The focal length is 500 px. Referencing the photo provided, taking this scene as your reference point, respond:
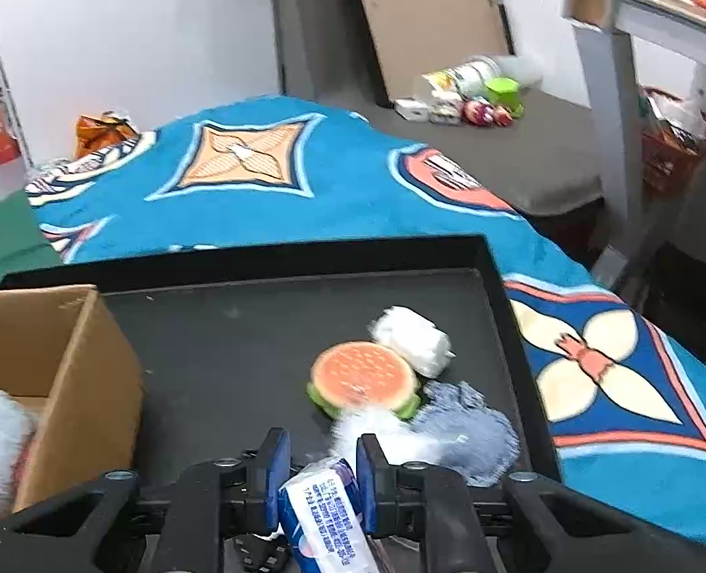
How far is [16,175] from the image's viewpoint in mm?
1621

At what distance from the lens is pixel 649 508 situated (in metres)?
0.237

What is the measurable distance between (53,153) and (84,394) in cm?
150.1

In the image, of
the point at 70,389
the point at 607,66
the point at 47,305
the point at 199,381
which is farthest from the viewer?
the point at 607,66

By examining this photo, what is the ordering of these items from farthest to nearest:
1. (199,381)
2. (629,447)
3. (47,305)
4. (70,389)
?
(199,381), (629,447), (47,305), (70,389)

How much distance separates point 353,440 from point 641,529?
0.187 meters

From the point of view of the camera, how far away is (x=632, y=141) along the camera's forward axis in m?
0.455

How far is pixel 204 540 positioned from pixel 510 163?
0.624 meters

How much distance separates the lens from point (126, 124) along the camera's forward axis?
1.311m

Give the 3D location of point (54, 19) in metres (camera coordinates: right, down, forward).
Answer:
(-0.882, -0.837, 1.152)

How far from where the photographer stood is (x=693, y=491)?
9.46 inches

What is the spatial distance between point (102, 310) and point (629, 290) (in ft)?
2.375

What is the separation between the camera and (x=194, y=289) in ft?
1.264

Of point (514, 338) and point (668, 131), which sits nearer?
point (514, 338)

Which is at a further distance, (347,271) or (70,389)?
(347,271)

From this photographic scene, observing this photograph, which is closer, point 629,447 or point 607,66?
point 629,447

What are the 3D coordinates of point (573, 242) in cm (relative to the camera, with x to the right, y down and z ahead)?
(29.3, -6.1, 61.5)

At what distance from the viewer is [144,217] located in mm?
490

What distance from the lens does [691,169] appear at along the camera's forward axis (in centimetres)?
51.2

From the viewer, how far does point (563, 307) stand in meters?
0.359

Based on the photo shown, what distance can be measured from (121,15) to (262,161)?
1.179 m

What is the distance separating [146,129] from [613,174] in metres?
1.455

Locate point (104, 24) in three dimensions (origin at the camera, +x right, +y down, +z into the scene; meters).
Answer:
(-0.754, -0.834, 1.253)
